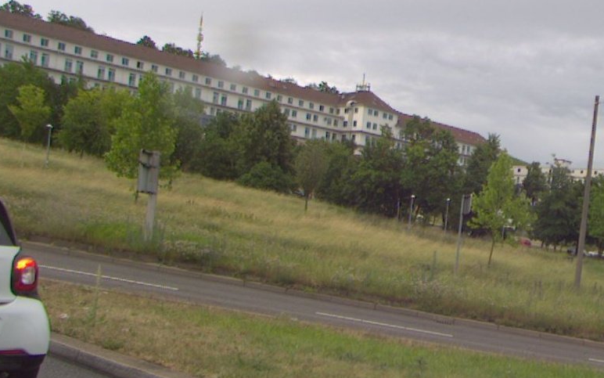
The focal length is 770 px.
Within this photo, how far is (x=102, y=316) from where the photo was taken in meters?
10.6

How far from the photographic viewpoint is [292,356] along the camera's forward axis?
28.3ft

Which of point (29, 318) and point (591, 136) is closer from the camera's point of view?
point (29, 318)

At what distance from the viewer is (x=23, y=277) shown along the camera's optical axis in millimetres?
6077

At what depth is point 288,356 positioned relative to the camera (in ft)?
29.1

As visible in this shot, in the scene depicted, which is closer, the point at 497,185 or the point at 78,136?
the point at 497,185

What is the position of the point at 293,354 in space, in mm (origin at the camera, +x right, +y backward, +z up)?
(-91, -8821, -1789)

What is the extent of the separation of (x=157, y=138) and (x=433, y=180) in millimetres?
38612

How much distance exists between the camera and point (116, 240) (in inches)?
878

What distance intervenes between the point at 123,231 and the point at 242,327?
12.3 meters

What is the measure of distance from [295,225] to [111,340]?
44.9 m

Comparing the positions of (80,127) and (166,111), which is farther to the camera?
(80,127)

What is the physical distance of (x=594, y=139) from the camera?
40.6 meters

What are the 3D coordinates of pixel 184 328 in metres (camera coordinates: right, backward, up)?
(-1.51, -10.68, -1.78)

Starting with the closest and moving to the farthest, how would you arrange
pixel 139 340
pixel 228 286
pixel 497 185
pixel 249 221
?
1. pixel 139 340
2. pixel 228 286
3. pixel 497 185
4. pixel 249 221

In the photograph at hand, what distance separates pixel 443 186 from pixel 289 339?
2736 inches

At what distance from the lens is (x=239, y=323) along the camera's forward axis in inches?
473

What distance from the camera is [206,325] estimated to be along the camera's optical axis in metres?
11.2

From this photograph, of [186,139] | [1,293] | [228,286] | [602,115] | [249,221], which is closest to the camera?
[1,293]

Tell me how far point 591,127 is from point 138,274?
29.2m

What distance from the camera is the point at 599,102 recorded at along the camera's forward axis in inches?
1604

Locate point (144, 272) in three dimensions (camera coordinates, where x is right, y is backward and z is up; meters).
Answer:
(-3.80, -20.50, -2.03)

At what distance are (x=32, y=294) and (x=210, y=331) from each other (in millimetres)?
4903
